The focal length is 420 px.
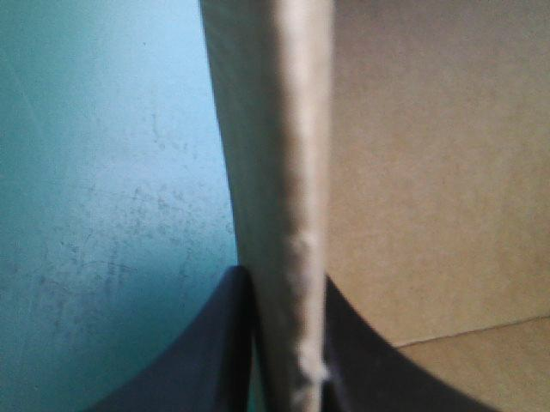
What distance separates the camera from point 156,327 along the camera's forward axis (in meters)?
0.313

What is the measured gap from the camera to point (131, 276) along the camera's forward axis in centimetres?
31.8

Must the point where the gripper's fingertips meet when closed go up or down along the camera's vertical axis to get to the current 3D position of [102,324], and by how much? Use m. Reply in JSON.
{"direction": "down", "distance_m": 0.067}

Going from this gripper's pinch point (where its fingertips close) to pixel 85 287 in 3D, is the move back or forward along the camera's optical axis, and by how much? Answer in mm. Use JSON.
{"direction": "forward", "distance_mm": 184}

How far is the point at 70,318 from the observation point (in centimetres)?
29.4

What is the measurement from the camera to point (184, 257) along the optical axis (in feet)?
1.108

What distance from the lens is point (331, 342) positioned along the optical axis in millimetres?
78

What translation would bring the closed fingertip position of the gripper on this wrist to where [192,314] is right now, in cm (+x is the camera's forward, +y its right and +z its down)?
(20.6, -6.2, 6.8)

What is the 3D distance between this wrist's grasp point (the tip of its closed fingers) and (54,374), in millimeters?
233

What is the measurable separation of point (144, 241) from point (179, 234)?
0.089 ft

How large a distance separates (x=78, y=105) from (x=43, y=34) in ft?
0.223

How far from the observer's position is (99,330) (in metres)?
0.298

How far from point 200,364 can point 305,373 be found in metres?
0.021

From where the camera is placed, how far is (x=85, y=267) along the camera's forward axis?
30.8 centimetres

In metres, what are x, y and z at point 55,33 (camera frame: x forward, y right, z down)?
(0.358, -0.180, -0.126)

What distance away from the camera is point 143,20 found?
0.393 metres

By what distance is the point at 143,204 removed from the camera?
0.339 meters

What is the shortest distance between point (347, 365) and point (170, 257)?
28.0 cm

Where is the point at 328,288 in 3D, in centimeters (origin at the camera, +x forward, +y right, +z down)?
(9.9, 1.3, 2.4)

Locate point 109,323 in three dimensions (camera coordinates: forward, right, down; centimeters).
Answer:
(30.2, -11.4, 9.8)

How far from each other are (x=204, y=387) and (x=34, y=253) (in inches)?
11.10

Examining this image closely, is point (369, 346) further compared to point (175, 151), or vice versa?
point (175, 151)

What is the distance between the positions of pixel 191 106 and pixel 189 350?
330 mm

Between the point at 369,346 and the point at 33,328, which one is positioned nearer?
the point at 369,346

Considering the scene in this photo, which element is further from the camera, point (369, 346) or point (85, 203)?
point (85, 203)
